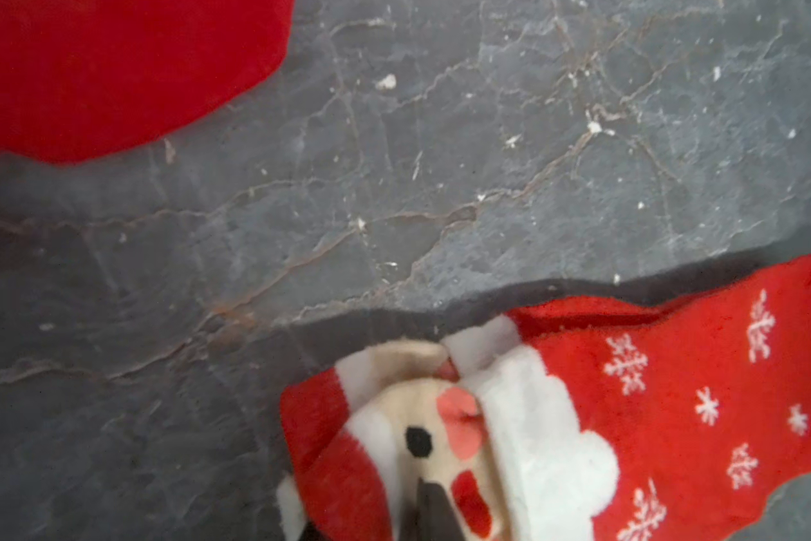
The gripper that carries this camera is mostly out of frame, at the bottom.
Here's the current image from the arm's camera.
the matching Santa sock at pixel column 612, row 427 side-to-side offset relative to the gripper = 2.4 inches right
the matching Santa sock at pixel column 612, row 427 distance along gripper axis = 0.9 inches
